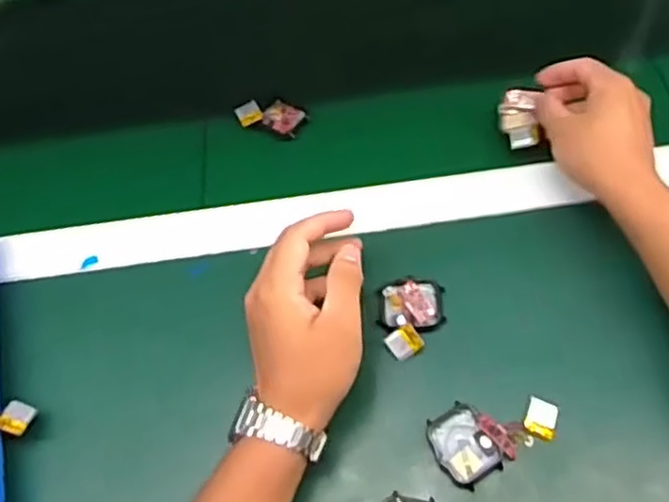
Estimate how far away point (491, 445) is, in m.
0.447
